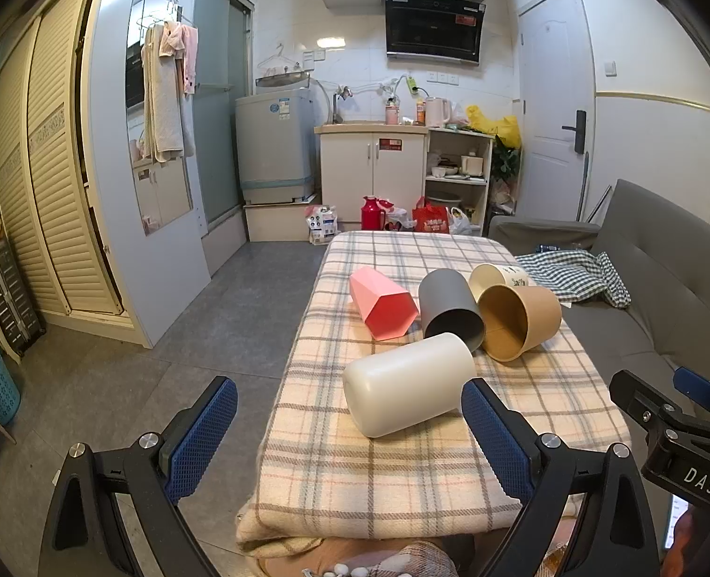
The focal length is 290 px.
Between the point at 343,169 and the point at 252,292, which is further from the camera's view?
the point at 343,169

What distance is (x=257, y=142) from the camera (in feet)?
5.492

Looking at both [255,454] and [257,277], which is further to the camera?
[257,277]

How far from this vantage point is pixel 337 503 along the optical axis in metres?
0.176

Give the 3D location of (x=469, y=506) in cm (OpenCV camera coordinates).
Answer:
(9.1, 16.8, 16.5)

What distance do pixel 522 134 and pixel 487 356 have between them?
2.227m

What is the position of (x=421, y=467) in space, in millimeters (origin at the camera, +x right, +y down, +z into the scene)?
(56, 147, 203)

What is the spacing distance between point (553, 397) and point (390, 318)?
21.6cm

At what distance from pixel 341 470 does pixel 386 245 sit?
467 millimetres

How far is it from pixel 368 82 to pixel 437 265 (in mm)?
2027

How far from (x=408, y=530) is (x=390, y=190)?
194.1 centimetres

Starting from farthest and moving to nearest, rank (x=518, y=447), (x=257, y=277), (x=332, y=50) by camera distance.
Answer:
(x=332, y=50) → (x=257, y=277) → (x=518, y=447)

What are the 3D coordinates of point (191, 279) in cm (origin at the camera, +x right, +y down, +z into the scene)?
(-84.8, -5.3, 133.7)

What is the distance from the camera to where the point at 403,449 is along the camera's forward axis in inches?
8.62

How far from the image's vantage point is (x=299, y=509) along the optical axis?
171 millimetres

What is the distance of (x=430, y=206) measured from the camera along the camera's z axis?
1749 millimetres

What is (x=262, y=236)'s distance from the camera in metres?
2.024

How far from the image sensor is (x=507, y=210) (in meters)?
2.036

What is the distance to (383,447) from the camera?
222 mm

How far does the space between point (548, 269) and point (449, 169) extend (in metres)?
1.317

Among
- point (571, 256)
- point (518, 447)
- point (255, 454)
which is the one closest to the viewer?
point (518, 447)

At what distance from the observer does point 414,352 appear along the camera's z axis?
9.12 inches
